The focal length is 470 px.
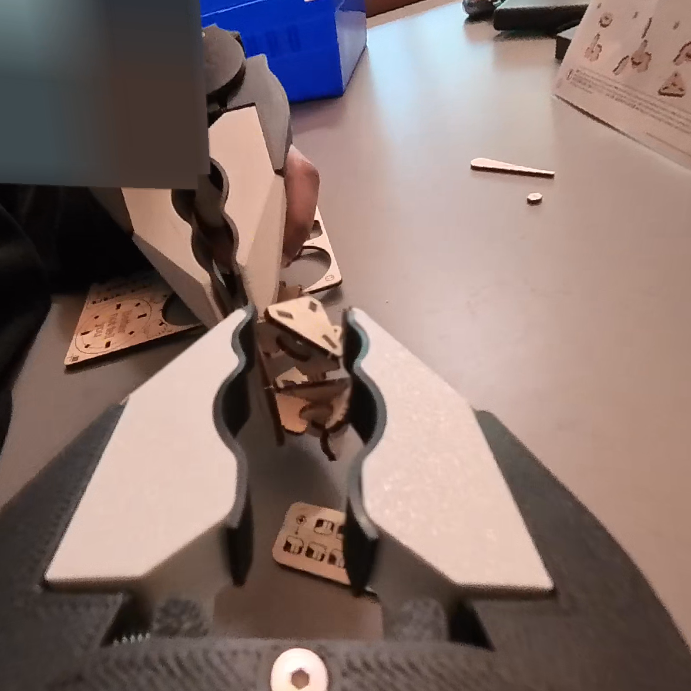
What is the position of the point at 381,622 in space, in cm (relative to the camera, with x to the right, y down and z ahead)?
(1.1, 9.3, 15.9)

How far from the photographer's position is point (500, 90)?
0.454m

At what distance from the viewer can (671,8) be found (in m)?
0.321

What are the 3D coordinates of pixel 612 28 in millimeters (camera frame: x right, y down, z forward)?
(189, -228, 367)

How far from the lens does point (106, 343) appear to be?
11.28 inches

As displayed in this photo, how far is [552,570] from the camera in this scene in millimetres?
67

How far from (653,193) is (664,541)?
21.9cm

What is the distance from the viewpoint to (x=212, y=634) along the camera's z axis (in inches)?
6.42

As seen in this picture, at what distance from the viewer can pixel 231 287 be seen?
7.26 inches

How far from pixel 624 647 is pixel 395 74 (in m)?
0.594

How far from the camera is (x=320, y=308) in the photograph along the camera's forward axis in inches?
6.20

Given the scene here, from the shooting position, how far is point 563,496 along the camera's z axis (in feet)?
0.258

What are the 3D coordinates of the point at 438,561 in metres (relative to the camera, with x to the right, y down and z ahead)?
(0.012, 0.030, 0.067)

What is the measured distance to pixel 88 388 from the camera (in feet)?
0.877
